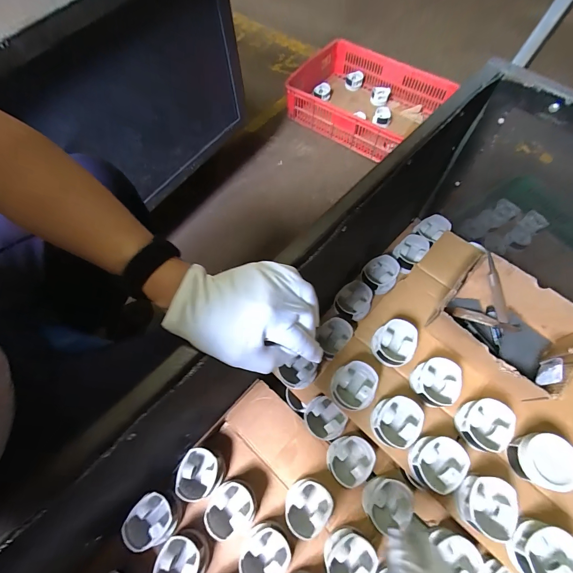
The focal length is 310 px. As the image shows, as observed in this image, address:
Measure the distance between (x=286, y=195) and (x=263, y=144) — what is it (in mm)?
287

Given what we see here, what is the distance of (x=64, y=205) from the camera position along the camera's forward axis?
0.841ft

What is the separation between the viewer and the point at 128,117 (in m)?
0.73

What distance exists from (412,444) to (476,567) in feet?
0.64

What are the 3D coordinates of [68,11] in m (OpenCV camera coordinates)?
(-0.360, -0.455, 0.514)

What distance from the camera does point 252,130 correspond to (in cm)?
131.2

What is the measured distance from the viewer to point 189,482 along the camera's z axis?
1.753 ft

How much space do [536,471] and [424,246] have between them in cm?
43.8

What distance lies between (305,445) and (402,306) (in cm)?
32.3

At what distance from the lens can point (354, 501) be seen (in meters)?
0.53

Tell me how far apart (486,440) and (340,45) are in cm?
154.0

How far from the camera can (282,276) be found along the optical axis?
30.7cm

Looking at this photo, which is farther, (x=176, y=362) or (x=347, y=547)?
(x=347, y=547)

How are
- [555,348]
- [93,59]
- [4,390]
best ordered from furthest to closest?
[93,59], [555,348], [4,390]

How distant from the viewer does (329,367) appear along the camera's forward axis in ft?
1.96

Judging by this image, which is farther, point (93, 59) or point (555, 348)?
point (93, 59)

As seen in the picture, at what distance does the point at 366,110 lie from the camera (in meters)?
1.47

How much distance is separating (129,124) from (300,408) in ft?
2.49

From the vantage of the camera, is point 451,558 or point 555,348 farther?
point 555,348

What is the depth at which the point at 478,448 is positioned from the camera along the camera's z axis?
1.616 feet

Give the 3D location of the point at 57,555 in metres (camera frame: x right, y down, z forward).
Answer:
(-0.291, 0.343, 0.396)

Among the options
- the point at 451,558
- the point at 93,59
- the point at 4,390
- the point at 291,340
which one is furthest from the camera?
the point at 93,59

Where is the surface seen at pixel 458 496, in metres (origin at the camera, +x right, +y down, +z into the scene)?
(0.256, 0.313, 0.463)
